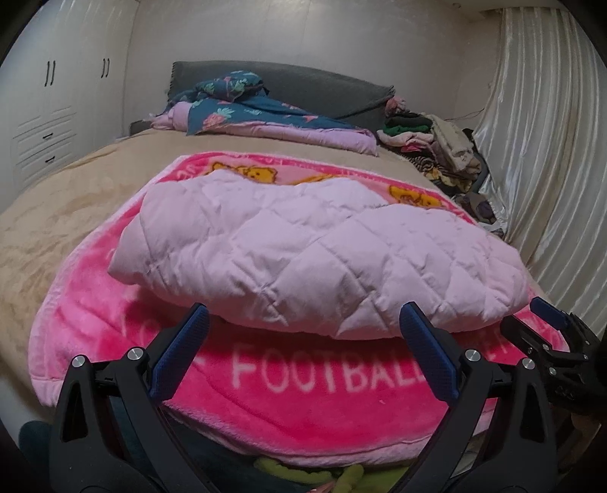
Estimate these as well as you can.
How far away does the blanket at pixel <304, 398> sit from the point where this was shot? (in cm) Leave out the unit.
19.2

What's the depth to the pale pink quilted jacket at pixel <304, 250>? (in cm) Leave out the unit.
21.5

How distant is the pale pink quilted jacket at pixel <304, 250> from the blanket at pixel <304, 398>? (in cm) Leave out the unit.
14.7

